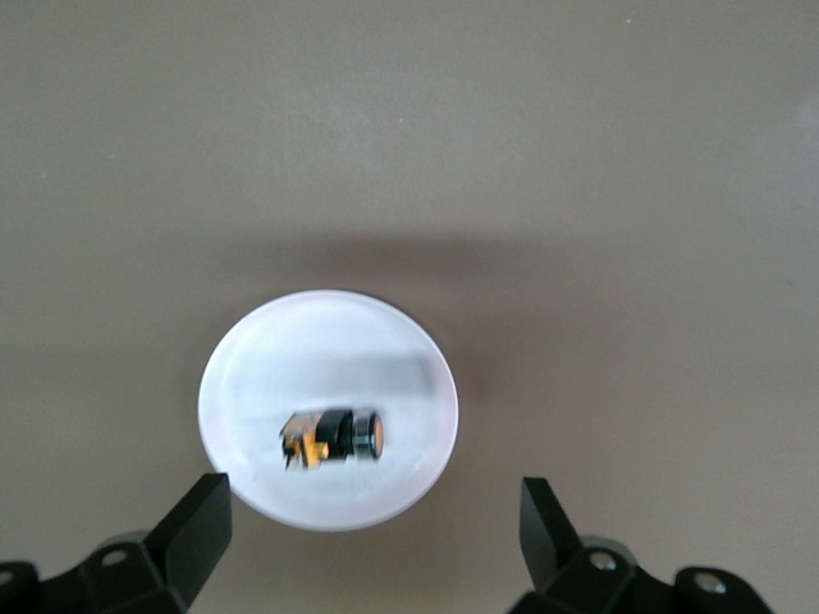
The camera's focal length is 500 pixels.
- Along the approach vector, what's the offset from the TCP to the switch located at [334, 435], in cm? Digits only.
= 17.0
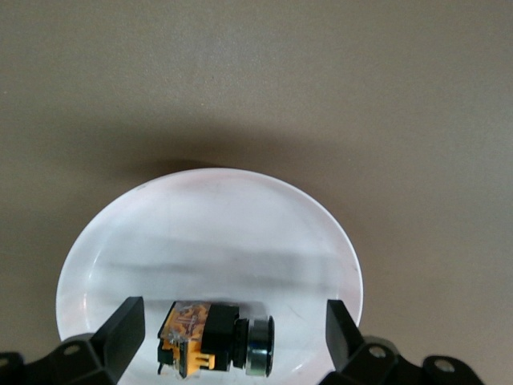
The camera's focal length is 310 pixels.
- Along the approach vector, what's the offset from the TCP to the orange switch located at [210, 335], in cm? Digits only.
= 1.2
